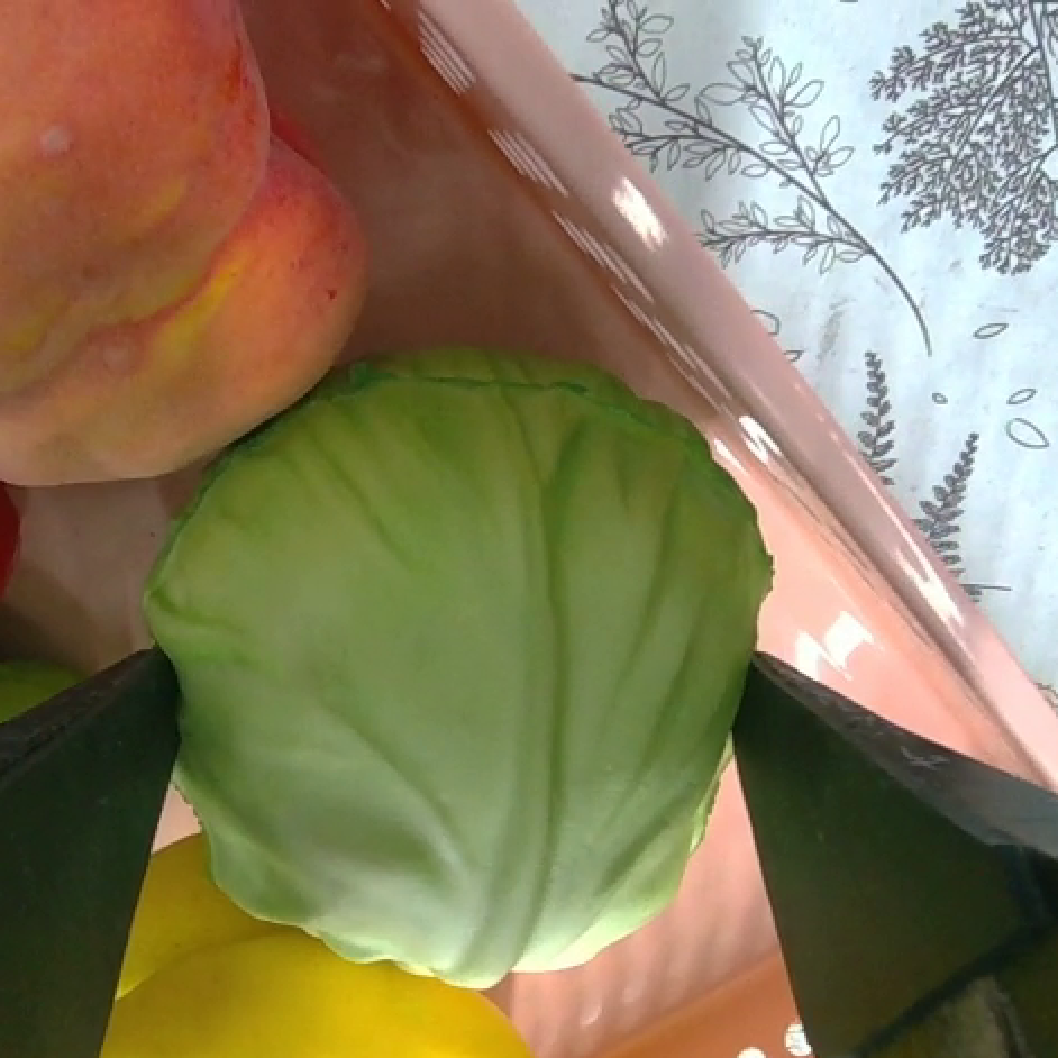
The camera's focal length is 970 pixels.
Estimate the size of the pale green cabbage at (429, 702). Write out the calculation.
Real size: about 8.9 cm
Edge pixels: (365, 959), (516, 356)
Size in the image = sqrt((516 - 365)^2 + (959 - 356)^2) = 622 px
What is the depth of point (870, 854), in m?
0.098
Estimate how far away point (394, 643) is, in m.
0.121
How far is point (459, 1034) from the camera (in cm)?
15.8
